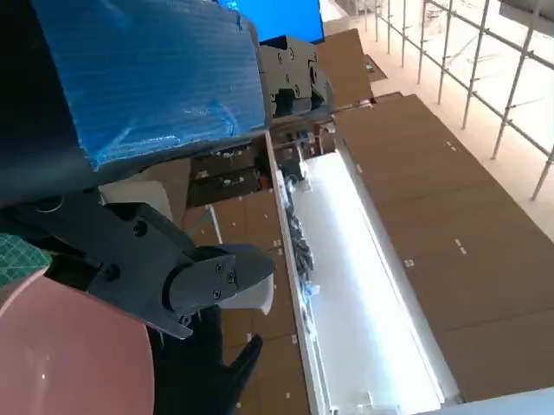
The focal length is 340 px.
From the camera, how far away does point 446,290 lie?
2.013 m

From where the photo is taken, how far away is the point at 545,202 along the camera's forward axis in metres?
2.619

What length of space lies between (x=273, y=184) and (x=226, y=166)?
0.615m

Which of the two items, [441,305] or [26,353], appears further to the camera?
[441,305]

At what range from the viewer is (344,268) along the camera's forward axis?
2.569m

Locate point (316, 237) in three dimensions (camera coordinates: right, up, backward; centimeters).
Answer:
(34.0, -23.4, -285.9)

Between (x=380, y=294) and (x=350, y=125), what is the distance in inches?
73.52

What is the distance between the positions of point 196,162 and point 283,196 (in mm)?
1060

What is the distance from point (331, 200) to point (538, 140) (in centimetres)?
182.7

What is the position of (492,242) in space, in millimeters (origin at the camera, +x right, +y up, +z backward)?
(1383, -211, -2153)

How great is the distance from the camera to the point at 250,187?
10.023ft

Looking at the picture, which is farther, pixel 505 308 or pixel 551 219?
pixel 551 219

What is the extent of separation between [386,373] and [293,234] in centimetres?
124.2

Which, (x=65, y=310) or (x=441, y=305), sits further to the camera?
(x=441, y=305)

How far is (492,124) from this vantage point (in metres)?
3.334

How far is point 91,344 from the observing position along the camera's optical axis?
33.1 cm

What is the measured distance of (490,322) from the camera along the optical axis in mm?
1819

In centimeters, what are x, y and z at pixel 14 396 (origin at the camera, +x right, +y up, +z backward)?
(-21.7, -15.5, -27.9)

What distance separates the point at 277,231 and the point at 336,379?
3.503ft

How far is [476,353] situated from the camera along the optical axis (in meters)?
1.731

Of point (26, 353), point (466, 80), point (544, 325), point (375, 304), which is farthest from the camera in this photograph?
point (466, 80)

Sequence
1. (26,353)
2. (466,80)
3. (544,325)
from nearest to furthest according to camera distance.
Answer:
1. (26,353)
2. (544,325)
3. (466,80)

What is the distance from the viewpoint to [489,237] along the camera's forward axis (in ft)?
7.164
